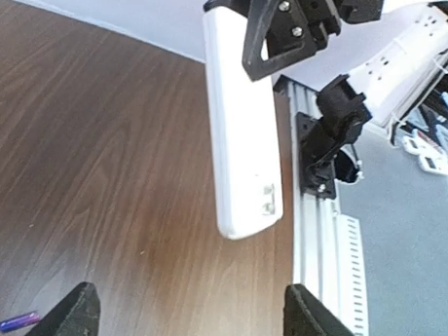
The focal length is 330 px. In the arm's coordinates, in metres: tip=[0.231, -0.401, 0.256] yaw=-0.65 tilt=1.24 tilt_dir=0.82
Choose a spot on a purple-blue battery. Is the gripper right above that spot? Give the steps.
Purple-blue battery: at (24, 320)
Spot straight below the gripper: below the image
Gap right in the image ≈ -0.097 m
Gap up in the image ≈ 0.024 m
Image right, in the arm's axes = (cos(yaw), sin(yaw)) = (cos(-0.65), sin(-0.65)) = (0.796, -0.605)
Image up, in the arm's axes = (-sin(yaw), cos(yaw)) = (0.605, 0.796)
Move = gap right × image right + gap up × image up = -0.097 × (0.796, -0.605) + 0.024 × (0.605, 0.796) = (-0.063, 0.078) m
Goal = tip + move = (0.231, -0.401) + (-0.063, 0.078) = (0.168, -0.323) m
Length of the move = √((-0.063)² + 0.078²) = 0.100 m
Lined up (within 0.02 m)? 0.100 ≥ 0.02, so no
